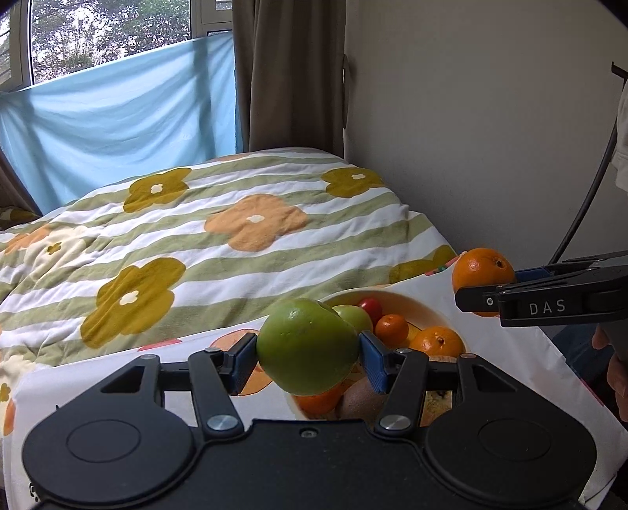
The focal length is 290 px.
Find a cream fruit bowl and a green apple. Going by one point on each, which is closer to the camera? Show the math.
Cream fruit bowl: at (412, 304), depth ≈ 32.9 cm
Green apple: at (306, 345), depth ≈ 12.5 cm
Depths: 12.5 < 32.9
Answer: green apple
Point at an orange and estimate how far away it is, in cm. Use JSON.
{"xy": [481, 271], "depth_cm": 18.8}
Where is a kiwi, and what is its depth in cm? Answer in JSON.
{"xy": [361, 402], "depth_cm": 23.1}
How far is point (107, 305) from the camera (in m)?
0.57
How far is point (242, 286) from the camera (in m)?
0.63
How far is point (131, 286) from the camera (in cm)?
61.2
